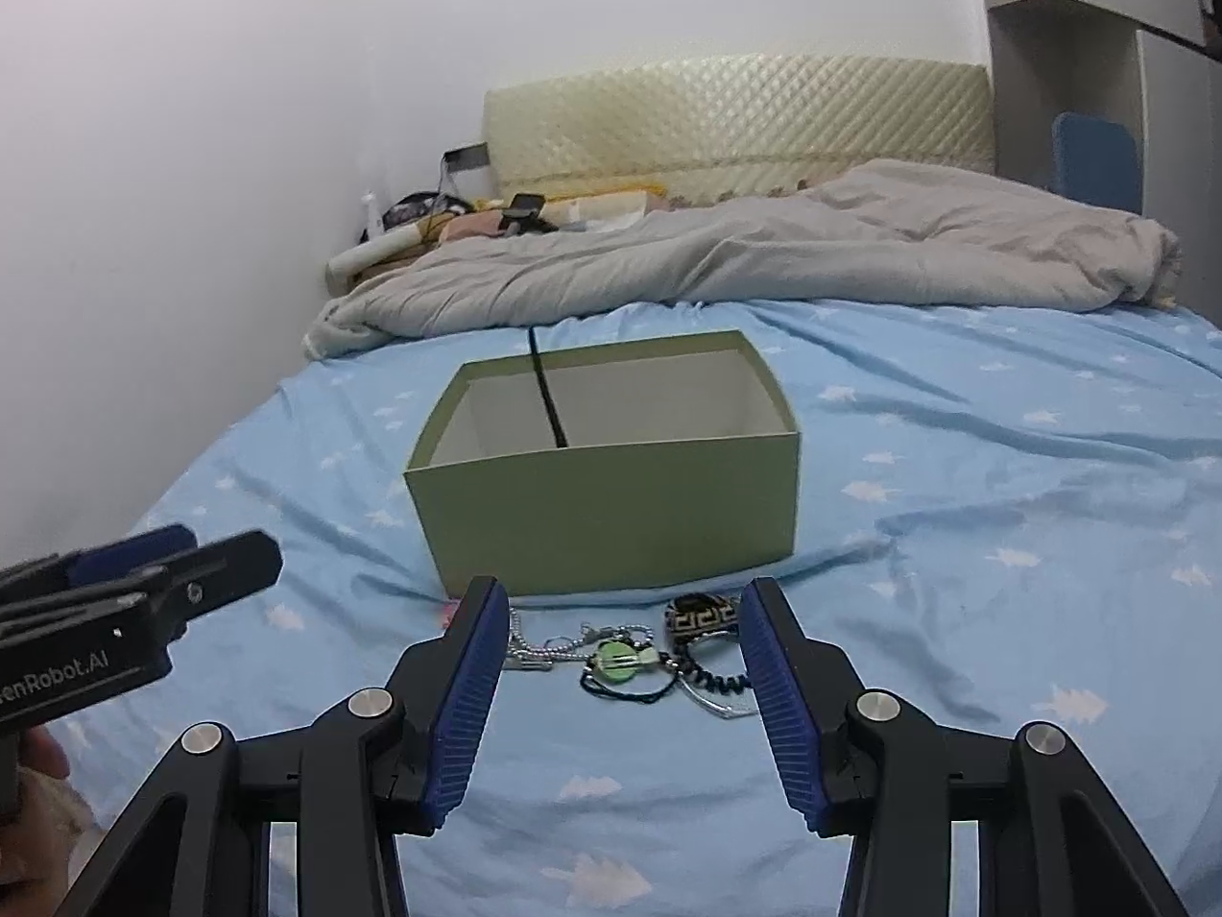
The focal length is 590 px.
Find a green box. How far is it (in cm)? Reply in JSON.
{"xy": [671, 480], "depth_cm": 34.7}
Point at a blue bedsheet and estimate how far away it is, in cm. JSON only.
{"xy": [1114, 524], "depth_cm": 33.9}
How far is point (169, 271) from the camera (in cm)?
100.8
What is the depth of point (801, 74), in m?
1.579
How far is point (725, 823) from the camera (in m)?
0.228
